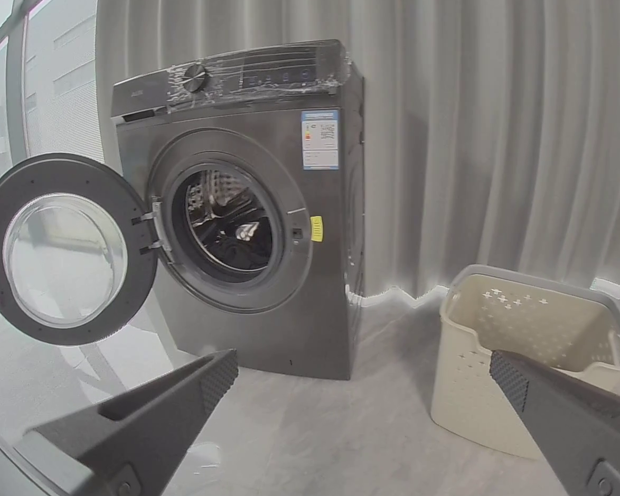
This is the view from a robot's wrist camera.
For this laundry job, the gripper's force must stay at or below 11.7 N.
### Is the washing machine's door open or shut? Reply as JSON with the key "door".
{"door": "open"}

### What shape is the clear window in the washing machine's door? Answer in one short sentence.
The clear window is round.

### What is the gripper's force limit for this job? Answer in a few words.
11.7 N

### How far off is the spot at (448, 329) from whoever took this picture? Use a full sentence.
Looking through the camera, the spot at (448, 329) is about 45.6 centimetres away.

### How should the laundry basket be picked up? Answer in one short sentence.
Grip it firmly by the rim and keep it level as you lift.

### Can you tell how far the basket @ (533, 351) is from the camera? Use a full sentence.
The camera depth at the basket @ (533, 351) is 55.0 centimetres.

